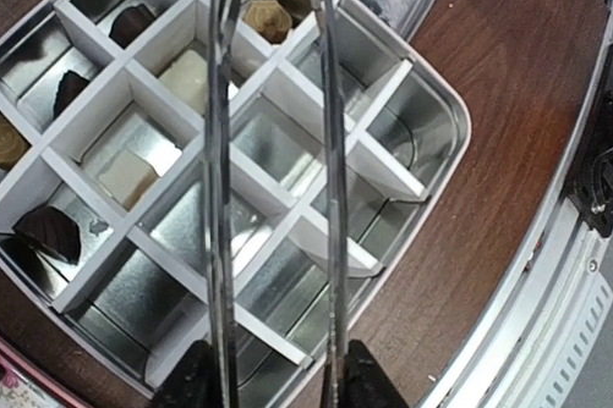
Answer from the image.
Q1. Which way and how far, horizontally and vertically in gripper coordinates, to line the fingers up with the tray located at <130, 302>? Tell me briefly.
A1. Move 69 mm left and 54 mm down.

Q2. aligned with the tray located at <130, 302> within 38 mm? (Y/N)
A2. N

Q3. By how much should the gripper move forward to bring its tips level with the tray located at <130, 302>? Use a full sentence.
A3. Moving straight along its axis, the tool tip reaches the level of the tray located at <130, 302> after 67 mm.

